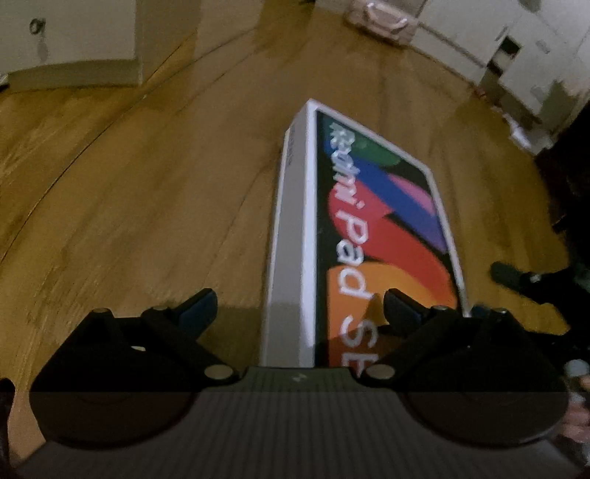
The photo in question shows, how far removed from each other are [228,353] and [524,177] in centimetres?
81.6

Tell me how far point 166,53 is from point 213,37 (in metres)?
0.14

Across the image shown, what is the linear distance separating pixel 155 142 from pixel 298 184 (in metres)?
0.18

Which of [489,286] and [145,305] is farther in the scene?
[489,286]

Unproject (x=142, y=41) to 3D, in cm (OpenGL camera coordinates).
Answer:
(-20.9, 25.7, -26.1)

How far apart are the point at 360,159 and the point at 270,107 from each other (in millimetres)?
188

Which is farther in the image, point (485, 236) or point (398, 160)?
point (485, 236)

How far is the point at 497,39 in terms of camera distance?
2.370 feet

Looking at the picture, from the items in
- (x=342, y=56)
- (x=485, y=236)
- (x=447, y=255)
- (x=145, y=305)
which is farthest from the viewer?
(x=342, y=56)

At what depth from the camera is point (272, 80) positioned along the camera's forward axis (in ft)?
1.29

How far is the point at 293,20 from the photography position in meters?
0.66

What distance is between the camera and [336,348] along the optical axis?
0.431 feet

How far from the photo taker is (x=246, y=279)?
214mm

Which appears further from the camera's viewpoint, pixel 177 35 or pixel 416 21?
pixel 416 21

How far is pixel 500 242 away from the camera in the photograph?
349 mm

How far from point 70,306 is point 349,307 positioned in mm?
205

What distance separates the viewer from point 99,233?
0.630 ft

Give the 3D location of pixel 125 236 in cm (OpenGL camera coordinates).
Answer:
(-14.4, -0.4, -20.0)

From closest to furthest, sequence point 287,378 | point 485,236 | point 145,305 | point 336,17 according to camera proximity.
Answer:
point 287,378
point 145,305
point 485,236
point 336,17

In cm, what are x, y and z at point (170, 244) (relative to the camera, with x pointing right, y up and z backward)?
(-10.4, -1.1, -21.0)

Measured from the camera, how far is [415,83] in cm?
61.6

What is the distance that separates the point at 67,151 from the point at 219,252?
0.735 ft

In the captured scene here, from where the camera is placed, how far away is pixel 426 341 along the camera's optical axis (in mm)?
75
